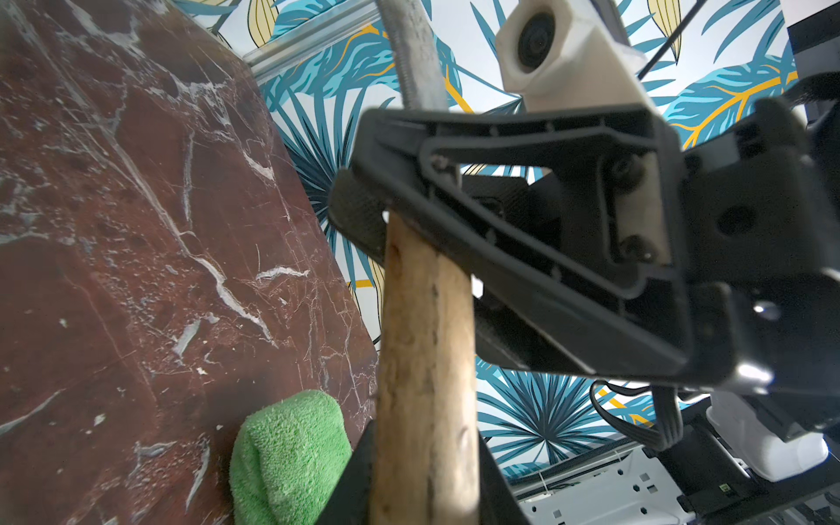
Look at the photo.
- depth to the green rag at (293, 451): 20.2 centimetres
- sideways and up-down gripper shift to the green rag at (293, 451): 8.7 centimetres to the left, then 11.2 centimetres down
